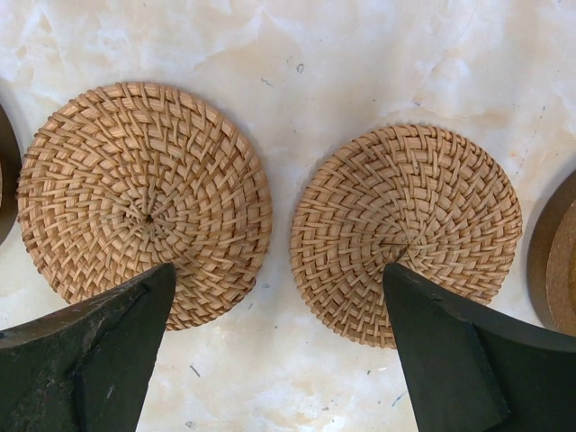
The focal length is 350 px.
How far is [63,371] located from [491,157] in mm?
159

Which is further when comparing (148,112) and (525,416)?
(148,112)

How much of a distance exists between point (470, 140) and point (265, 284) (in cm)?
10.7

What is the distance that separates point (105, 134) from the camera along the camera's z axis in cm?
14.0

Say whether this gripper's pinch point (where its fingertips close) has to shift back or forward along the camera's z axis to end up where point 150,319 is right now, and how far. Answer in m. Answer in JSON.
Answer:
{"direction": "back", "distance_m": 0.028}

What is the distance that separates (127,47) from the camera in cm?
13.7

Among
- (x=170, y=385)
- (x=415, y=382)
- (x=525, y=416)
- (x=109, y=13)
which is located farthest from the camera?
(x=170, y=385)

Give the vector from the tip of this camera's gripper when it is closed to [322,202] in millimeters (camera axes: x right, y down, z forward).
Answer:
(18, -27, -4)

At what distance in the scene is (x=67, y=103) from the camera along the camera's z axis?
0.141 metres

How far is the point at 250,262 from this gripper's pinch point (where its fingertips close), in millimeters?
13

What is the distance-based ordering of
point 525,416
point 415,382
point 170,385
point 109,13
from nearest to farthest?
point 525,416 < point 415,382 < point 109,13 < point 170,385

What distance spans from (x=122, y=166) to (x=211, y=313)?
2.85 inches

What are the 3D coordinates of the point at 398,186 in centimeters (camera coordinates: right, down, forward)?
(4.5, -1.3, 14.4)

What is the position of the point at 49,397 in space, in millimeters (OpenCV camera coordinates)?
(-47, 35, 68)

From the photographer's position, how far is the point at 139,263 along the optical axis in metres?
0.152

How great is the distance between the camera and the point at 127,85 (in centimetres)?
13.7

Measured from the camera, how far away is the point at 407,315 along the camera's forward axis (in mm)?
119

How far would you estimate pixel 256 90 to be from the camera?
141 millimetres

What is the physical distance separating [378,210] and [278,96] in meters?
0.061

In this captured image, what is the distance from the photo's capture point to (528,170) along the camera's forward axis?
0.487 ft

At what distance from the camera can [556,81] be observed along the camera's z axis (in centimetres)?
14.0

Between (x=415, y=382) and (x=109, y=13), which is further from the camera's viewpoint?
(x=109, y=13)

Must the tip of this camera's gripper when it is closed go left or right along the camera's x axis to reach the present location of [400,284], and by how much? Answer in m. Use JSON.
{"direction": "right", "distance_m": 0.044}

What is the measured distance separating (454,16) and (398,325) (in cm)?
12.0

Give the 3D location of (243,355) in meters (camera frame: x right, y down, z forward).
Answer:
(-0.021, 0.065, 0.167)

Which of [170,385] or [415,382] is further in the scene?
[170,385]

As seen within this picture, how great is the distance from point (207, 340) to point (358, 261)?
0.080 meters
